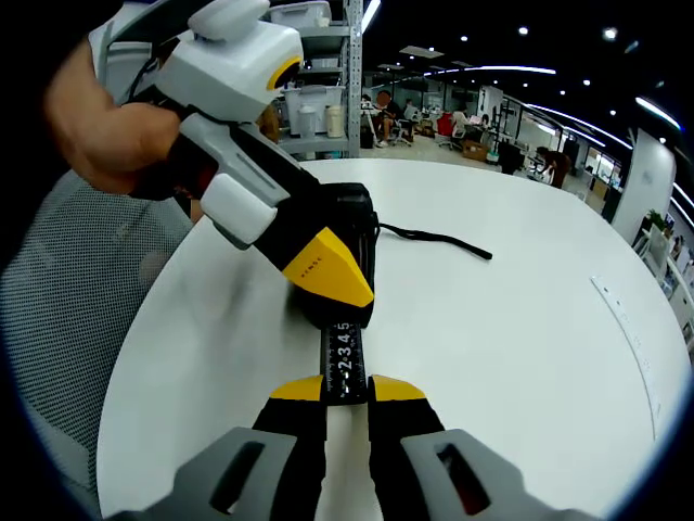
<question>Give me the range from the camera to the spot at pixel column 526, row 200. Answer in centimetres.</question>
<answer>It's 37.8 centimetres away.</answer>
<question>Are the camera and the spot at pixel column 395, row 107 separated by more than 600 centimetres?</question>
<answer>No</answer>
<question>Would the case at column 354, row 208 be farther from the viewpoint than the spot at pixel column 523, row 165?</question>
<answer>No</answer>
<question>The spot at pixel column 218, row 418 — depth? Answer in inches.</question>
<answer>Approximately 3.9 inches.</answer>
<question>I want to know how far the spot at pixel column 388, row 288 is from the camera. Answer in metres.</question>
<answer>Estimated at 0.188 metres.</answer>
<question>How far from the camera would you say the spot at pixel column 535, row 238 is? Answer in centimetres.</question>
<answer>It's 26.1 centimetres away.</answer>
